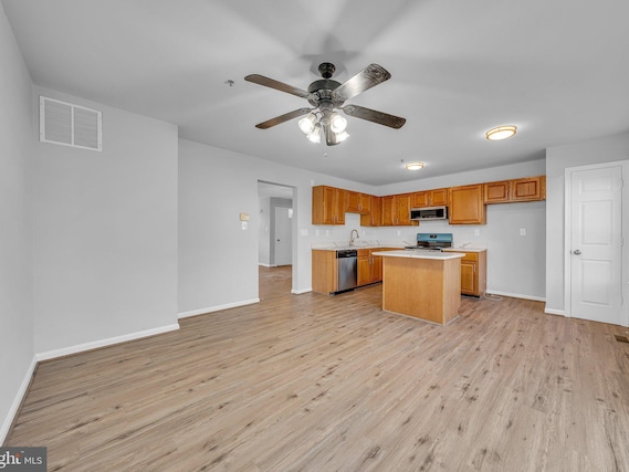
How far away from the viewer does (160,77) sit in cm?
242

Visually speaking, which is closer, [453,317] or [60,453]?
[60,453]

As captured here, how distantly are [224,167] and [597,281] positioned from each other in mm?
5720

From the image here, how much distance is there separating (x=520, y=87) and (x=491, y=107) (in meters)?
0.39

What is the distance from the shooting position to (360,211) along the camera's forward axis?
258 inches

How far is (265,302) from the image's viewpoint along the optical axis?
4.84 m

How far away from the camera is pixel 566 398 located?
1934 millimetres

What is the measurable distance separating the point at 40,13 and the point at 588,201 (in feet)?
19.7

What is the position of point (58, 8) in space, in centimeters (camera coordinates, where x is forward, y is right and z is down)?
(171, -158, -141)

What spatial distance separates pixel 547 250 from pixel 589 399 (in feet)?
9.33

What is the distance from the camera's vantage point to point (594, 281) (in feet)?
11.9

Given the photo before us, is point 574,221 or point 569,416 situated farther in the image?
point 574,221

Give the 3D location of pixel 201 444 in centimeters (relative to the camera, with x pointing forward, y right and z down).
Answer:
(160, -66, 122)

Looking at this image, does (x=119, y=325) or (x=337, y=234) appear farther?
(x=337, y=234)

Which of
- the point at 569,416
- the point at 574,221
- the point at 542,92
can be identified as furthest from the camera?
the point at 574,221

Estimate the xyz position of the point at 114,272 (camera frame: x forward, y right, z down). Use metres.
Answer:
(3.01, -2.18, 0.40)

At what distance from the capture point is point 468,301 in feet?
15.8

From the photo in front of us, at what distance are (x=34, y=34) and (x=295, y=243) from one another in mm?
4226

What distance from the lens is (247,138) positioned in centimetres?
385

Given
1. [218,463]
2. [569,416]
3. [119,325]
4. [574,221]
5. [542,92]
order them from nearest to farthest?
[218,463], [569,416], [542,92], [119,325], [574,221]

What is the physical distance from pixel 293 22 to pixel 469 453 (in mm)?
2791

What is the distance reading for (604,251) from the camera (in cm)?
353

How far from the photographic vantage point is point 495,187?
495 centimetres
